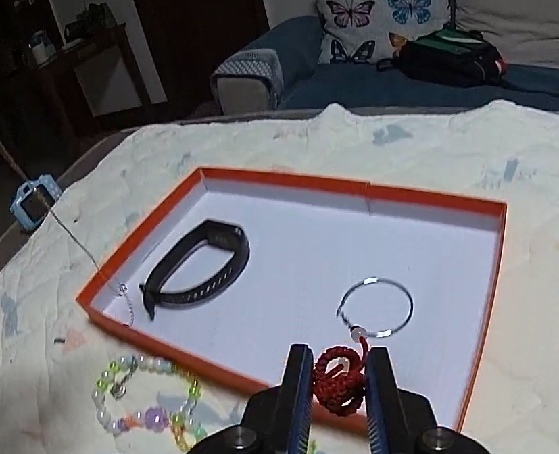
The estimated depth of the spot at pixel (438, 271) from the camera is twenty-eight centimetres.
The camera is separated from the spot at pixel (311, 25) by one hundred seventy-five centimetres.
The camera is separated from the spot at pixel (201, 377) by twenty-seven centimetres.
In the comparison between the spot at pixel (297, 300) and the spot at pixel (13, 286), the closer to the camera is the spot at pixel (297, 300).
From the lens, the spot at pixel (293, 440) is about eight centimetres away.
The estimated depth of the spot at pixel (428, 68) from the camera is one hundred thirty-nine centimetres.
